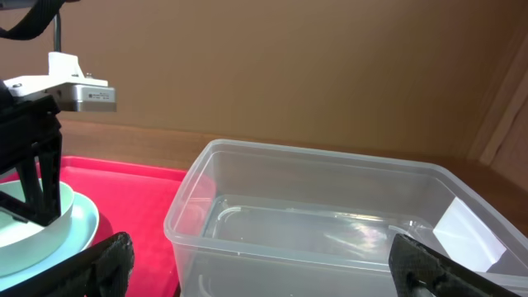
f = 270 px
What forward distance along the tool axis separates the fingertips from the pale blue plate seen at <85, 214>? approx. 192mm
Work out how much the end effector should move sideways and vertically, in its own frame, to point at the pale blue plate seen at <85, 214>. 220mm left; 141mm down
